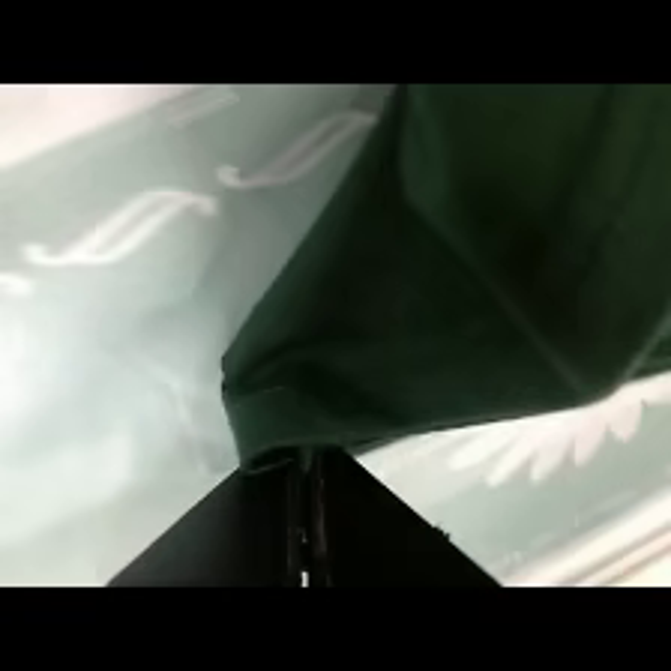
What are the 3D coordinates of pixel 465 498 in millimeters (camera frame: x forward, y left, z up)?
(261, -56, -55)

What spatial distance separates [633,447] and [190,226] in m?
0.229

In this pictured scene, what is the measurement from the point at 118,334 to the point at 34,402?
2.3cm

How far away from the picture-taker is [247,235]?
0.145m

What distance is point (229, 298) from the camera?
153 mm

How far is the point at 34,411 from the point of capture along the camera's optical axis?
0.495 ft

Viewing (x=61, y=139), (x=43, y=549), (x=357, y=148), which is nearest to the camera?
(x=61, y=139)

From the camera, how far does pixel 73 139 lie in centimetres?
11.8

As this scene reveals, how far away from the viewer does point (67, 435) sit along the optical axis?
15.9 cm

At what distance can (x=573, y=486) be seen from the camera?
0.295 meters

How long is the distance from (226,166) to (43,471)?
8.2 centimetres

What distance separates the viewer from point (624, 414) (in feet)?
0.886

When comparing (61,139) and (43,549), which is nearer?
(61,139)

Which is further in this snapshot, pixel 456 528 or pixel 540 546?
pixel 540 546

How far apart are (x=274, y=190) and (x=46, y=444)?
75 mm

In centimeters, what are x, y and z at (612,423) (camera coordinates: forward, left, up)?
(27.1, -11.3, -2.9)

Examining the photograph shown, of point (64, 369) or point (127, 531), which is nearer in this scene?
point (64, 369)

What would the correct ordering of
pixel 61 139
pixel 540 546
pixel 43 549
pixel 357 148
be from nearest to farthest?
pixel 61 139
pixel 357 148
pixel 43 549
pixel 540 546

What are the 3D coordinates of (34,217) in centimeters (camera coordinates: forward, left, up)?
(12.3, 4.8, 2.2)

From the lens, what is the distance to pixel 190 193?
133 mm

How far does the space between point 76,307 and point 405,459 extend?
0.123 meters

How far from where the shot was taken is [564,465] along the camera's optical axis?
27.8 cm
